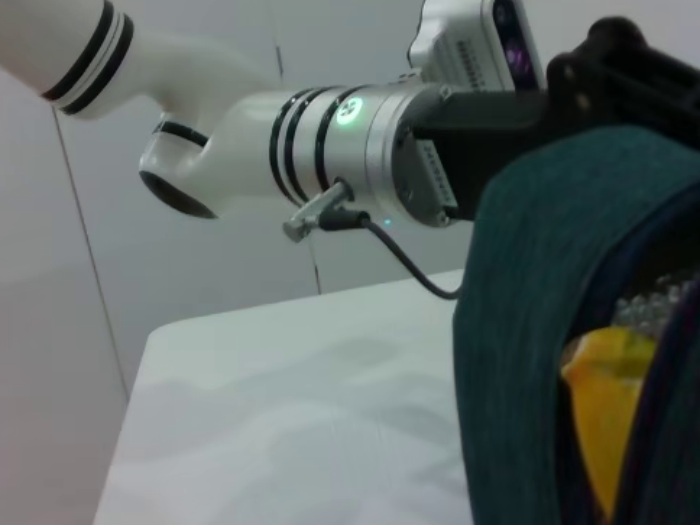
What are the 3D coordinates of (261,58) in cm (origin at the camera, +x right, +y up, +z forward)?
(-13.7, 31.4, 135.8)

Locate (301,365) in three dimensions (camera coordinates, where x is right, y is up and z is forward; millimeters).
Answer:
(-32, -68, 572)

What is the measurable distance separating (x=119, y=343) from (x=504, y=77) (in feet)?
3.969

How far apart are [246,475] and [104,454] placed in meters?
1.199

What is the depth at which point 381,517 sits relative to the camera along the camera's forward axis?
40.3 centimetres

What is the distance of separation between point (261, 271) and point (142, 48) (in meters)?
1.048

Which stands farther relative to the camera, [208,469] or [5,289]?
[5,289]

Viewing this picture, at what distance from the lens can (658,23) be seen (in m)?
0.934

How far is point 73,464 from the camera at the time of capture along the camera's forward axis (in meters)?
1.569

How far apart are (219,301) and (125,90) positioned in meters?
1.067

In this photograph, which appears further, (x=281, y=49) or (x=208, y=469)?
(x=281, y=49)

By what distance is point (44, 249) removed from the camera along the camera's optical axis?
1.453m

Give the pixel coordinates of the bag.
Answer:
(532, 369)

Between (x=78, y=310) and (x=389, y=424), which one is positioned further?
(x=78, y=310)

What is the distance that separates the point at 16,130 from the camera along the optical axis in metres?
1.396

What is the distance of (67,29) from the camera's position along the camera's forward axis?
42.4cm

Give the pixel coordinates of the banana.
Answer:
(605, 397)

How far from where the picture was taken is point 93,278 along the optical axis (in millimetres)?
1475

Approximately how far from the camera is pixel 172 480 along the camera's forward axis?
455mm
